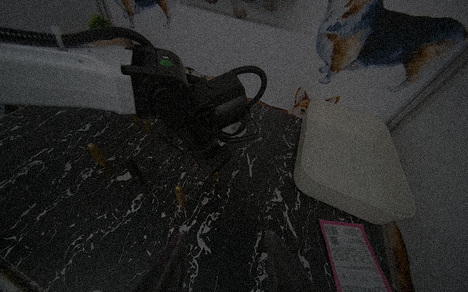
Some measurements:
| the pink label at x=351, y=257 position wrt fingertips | right by 11 in; down by 11 in; forward by 6 in |
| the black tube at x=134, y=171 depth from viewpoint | 15 in |
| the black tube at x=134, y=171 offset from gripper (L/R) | left by 9 in |
